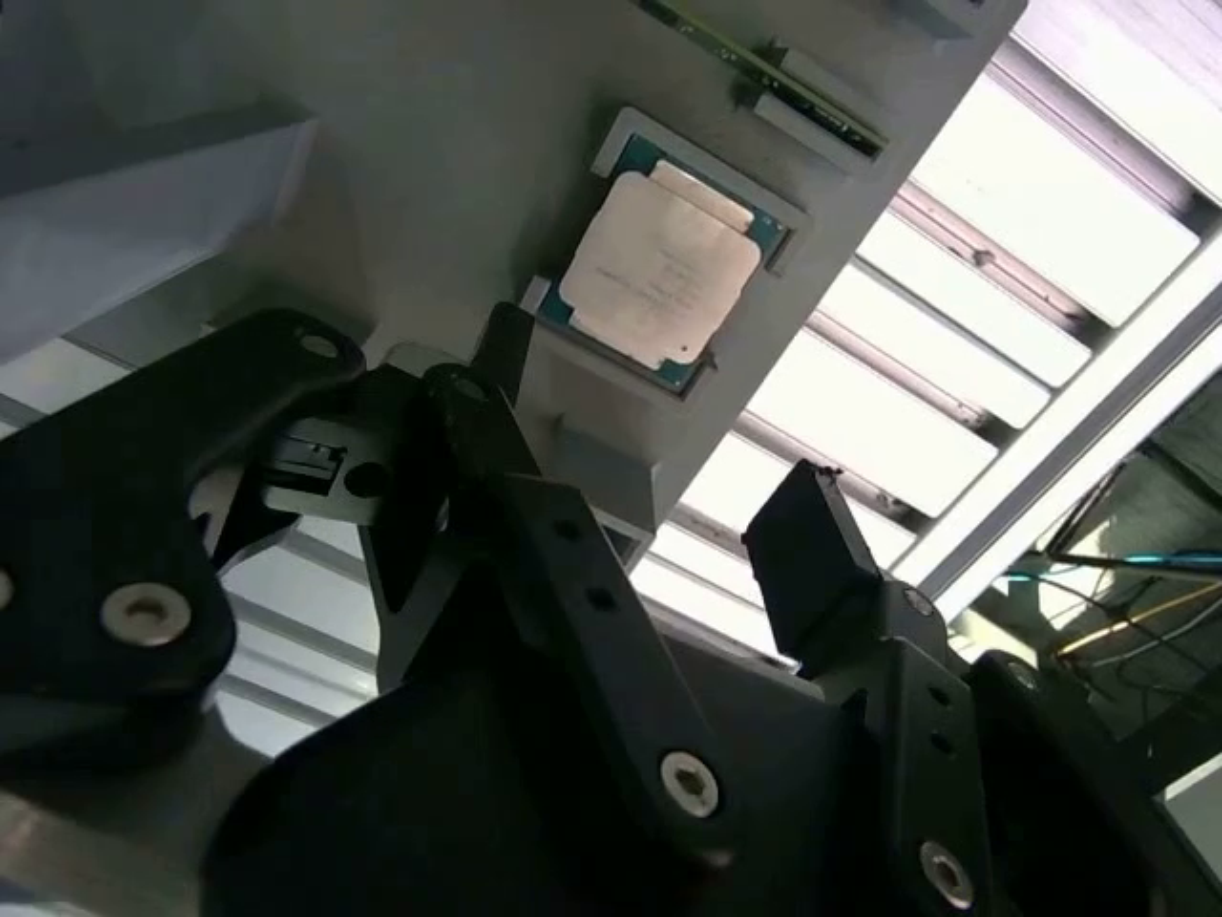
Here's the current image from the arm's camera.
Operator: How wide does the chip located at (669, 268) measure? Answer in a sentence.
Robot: The chip located at (669, 268) measures 43 mm across.
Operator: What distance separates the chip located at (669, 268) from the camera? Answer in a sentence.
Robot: Looking through the camera, the chip located at (669, 268) is about 196 mm away.
